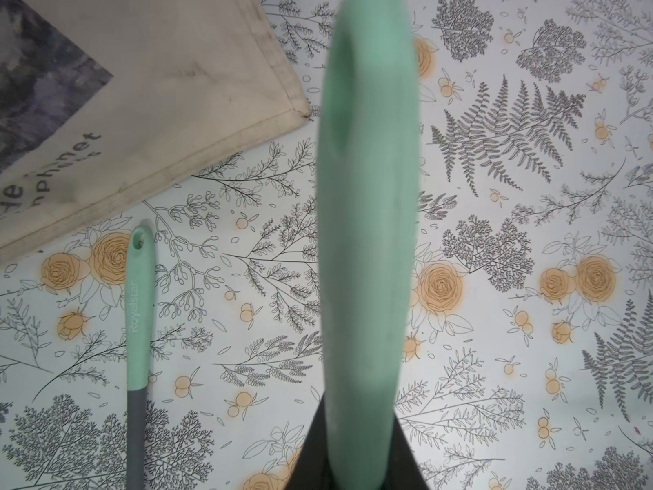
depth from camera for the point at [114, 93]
0.160 metres.
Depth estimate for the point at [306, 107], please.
0.226 metres.
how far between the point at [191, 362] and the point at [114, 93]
0.177 metres.
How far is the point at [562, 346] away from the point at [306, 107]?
0.294 metres.
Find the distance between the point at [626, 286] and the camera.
0.229 metres.
